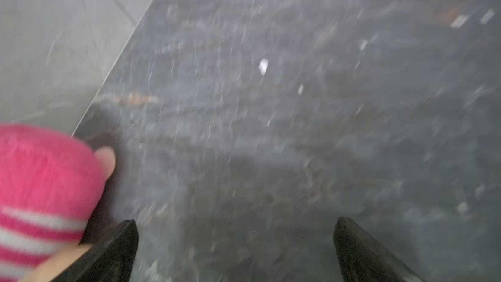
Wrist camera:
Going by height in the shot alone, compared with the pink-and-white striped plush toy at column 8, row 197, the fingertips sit lower.
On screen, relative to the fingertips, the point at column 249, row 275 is lower.
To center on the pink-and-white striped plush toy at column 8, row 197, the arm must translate left.
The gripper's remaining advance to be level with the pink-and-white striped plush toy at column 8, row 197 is 0.7 inches.
